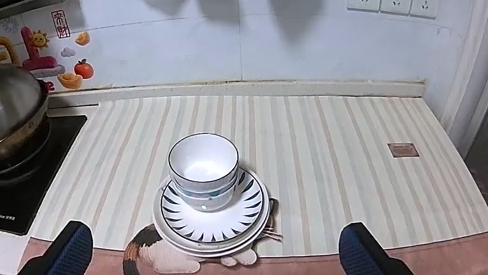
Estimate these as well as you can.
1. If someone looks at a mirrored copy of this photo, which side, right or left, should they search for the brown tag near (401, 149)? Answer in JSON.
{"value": "left"}
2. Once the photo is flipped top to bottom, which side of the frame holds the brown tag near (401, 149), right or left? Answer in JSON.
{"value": "right"}
